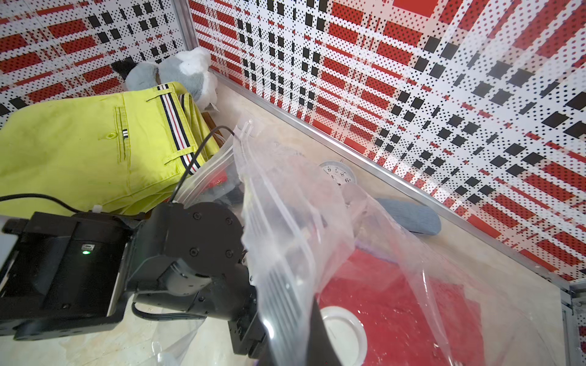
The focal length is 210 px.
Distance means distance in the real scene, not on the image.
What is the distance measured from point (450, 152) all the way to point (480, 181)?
90 mm

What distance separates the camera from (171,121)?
14.81 inches

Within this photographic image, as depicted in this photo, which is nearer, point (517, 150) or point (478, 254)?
point (517, 150)

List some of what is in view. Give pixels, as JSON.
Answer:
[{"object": "flat round white valve cap", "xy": [344, 336]}, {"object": "ribbed zip-seal strip", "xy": [244, 148]}]

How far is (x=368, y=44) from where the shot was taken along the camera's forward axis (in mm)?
419

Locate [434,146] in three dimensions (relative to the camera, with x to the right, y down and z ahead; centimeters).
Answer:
(32.3, -7.3, 46.4)

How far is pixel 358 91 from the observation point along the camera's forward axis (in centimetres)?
49.5

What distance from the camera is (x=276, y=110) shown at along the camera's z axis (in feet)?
2.234

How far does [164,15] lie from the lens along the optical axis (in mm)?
626

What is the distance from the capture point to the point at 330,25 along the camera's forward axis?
1.444 ft

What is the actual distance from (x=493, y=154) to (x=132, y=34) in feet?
3.093

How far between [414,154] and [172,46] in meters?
0.813

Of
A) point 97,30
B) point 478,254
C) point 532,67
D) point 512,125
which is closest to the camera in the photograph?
point 532,67

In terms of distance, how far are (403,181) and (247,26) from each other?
58.4 centimetres

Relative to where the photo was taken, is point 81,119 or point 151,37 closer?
point 81,119

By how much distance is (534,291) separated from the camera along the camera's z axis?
0.426 m

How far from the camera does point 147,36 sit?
2.020ft

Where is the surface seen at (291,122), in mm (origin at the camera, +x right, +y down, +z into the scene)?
(-2, -178, 666)
